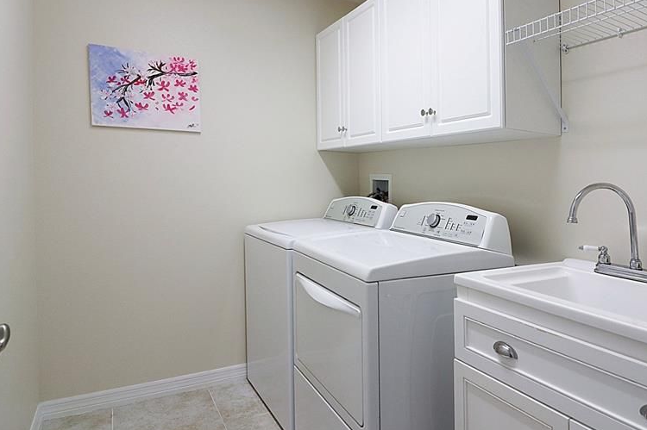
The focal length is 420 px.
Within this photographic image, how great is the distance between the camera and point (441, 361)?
152 cm

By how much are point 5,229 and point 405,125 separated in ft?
5.41

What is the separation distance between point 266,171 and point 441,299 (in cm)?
159

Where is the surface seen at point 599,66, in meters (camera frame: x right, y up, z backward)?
(1.01, 0.55, -1.46)

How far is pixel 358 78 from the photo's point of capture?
2339 mm

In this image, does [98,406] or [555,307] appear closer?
[555,307]

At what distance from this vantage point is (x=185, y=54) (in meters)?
2.49

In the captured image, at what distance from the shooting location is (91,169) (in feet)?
7.69

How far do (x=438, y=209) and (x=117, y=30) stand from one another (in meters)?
1.96

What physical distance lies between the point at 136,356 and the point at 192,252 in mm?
635

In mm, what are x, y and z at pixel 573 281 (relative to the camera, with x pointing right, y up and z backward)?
(862, -228, -1411)

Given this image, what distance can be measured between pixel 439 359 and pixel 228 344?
5.22ft

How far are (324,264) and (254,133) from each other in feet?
4.38

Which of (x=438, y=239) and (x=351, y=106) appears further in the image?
(x=351, y=106)

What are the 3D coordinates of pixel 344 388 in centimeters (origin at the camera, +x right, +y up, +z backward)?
(8, -62, -157)

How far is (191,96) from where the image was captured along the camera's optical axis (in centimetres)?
251

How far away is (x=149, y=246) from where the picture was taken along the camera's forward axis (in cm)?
250

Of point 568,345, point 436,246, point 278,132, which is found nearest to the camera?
point 568,345

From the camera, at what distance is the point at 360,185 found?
10.2 feet

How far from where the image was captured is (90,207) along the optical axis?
7.72 ft

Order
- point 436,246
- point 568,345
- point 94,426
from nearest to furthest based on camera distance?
point 568,345, point 436,246, point 94,426

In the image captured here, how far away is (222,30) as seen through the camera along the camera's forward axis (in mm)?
2585

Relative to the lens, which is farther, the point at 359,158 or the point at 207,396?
the point at 359,158
